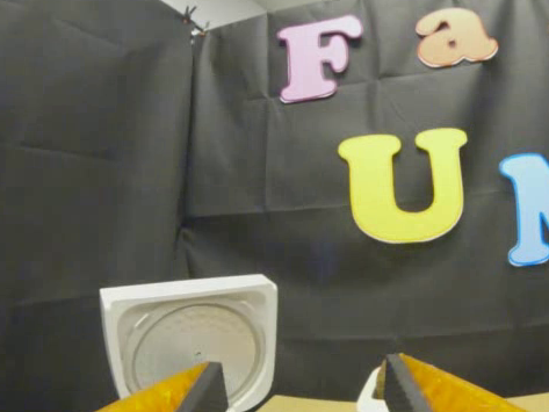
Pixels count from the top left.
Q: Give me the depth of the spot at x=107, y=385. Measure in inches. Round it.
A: I'd say 33 in.
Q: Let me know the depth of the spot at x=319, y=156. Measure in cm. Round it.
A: That's 105 cm.
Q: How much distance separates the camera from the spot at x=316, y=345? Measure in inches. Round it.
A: 37 in, roughly.
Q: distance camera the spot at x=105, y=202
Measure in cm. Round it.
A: 97 cm or so.
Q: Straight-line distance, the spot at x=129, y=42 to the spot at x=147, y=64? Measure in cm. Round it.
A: About 12 cm apart.
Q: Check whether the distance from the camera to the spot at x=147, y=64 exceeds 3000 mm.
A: Nope.
